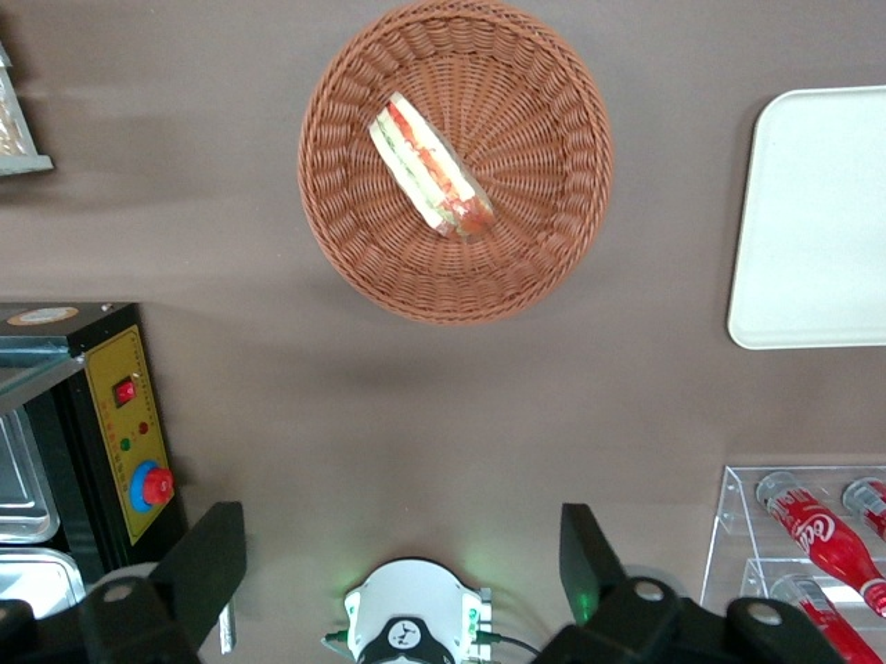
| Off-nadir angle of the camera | 19° |
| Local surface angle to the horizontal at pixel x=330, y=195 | 58° |
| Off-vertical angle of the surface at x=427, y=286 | 39° |
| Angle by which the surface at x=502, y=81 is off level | 6° |
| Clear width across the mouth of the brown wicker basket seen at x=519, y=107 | 27.4 cm |
